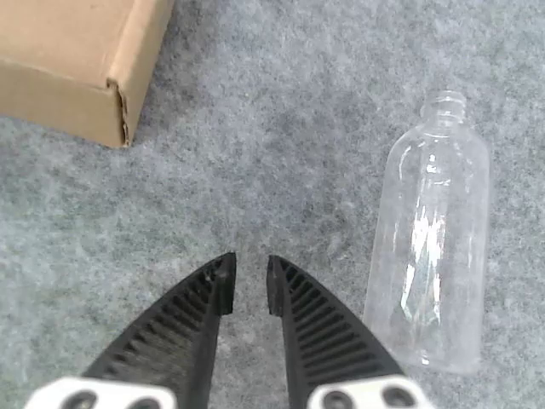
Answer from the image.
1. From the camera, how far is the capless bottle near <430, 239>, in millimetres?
179 mm.
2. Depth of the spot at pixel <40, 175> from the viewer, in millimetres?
About 136 mm.
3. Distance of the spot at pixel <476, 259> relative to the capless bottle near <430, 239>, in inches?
About 1.1 in, straight-line.
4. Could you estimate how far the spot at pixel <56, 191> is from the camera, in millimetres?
136 mm.
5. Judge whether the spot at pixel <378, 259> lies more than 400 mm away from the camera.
Nope.
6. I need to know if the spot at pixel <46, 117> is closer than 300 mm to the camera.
Yep.
